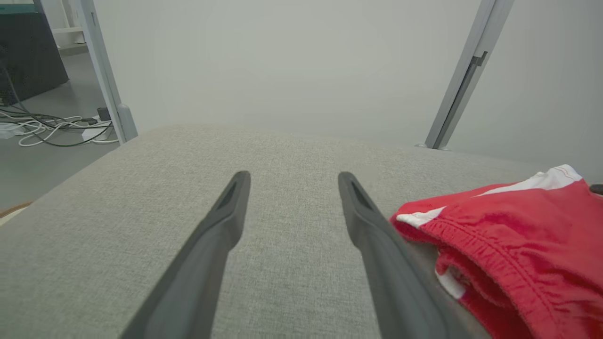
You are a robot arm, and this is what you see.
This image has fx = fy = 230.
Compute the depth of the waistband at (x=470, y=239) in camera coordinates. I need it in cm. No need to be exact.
It's roughly 15 centimetres from the lens.

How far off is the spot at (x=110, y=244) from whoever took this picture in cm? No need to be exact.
About 19 centimetres.

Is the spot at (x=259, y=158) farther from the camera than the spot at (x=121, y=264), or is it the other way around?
It's the spot at (x=259, y=158).

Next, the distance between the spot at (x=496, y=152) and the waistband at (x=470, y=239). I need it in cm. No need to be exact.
70 centimetres

